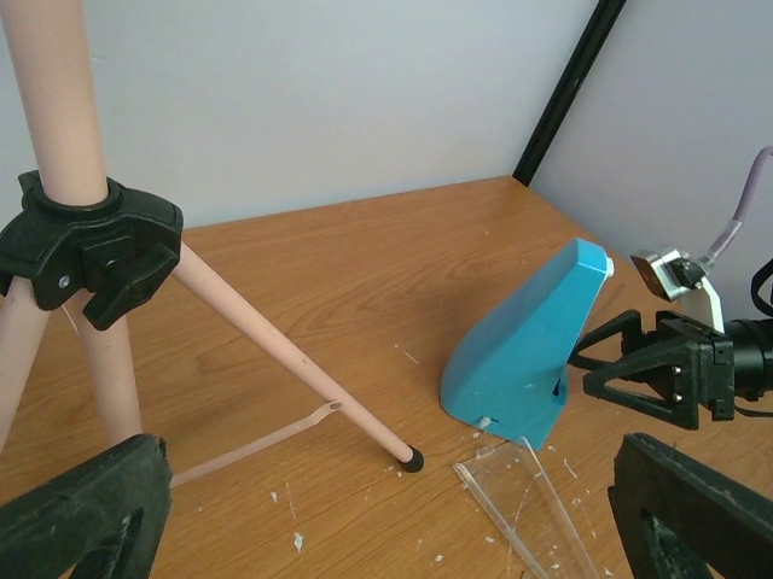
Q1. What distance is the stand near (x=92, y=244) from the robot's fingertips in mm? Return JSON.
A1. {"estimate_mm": 126}

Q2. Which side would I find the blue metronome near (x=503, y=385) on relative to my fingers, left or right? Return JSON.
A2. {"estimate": "right"}

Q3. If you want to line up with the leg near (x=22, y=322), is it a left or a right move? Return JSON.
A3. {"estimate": "left"}

